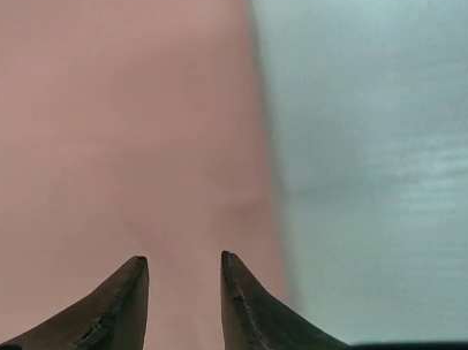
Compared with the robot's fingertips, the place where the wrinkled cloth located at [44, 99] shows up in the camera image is higher.
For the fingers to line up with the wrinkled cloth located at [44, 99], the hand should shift 6.3 cm to the left.
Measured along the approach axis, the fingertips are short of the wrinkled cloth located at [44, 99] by 8.4 cm.
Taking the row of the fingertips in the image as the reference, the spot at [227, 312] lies below it.
